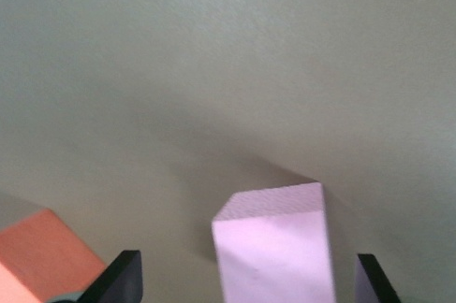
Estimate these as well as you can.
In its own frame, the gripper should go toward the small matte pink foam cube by 9 millimetres to the right and 8 millimetres up.
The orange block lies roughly 158 millimetres from the fingertips.
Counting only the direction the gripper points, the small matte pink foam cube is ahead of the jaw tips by 27 millimetres.
